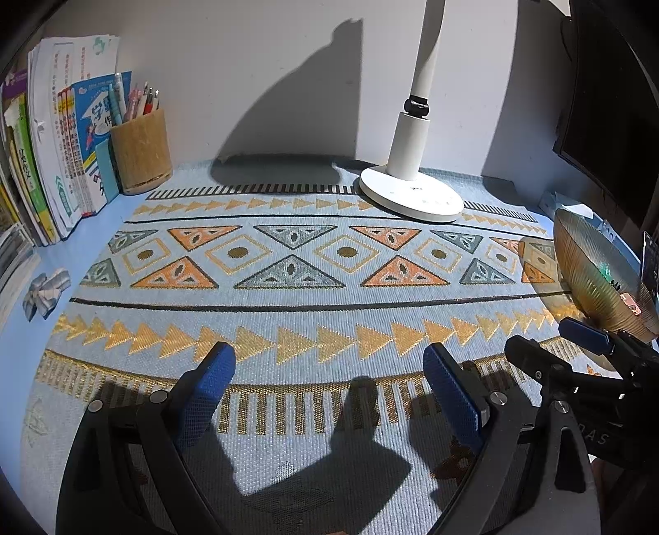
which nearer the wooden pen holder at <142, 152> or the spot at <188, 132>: wooden pen holder at <142, 152>
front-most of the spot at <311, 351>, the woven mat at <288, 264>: spot at <311, 351>
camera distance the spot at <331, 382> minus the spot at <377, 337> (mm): -27
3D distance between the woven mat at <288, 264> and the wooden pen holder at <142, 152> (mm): 303
